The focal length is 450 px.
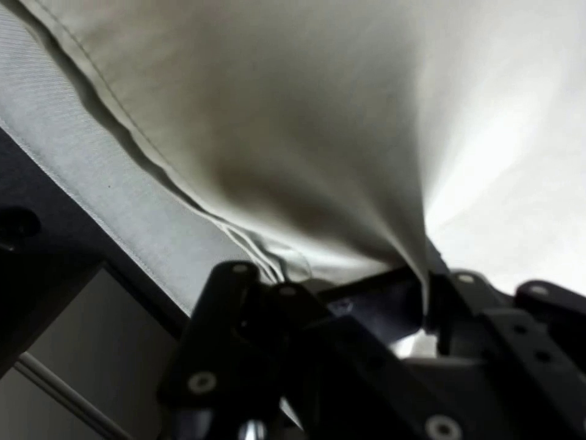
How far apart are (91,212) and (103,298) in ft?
2.51

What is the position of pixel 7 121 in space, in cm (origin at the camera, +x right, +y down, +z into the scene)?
(-21.4, -7.4, 35.1)

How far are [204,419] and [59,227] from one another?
118.0 cm

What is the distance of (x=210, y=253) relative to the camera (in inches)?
14.70

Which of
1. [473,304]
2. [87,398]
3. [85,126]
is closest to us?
[473,304]

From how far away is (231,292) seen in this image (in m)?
0.12

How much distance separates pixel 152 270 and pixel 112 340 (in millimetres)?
745

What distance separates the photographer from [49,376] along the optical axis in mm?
896

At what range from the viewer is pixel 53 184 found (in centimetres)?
105.4

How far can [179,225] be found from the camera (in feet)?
1.20

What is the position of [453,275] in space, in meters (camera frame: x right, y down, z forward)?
(0.047, 0.016, 0.128)

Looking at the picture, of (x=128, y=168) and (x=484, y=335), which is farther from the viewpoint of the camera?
(x=128, y=168)

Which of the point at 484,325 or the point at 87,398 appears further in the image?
the point at 87,398

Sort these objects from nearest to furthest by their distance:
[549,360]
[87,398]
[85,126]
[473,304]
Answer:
[549,360], [473,304], [85,126], [87,398]

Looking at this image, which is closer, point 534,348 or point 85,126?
point 534,348

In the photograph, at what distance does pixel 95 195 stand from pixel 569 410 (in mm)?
367

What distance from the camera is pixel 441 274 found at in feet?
0.43

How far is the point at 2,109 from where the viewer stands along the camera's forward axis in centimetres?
34.4

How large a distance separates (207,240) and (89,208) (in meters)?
0.10

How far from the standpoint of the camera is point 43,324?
93.9cm

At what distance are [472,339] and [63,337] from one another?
1.01 meters

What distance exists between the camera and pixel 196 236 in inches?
14.44

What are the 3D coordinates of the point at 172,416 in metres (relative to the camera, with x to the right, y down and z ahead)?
(-0.021, 0.034, 0.079)
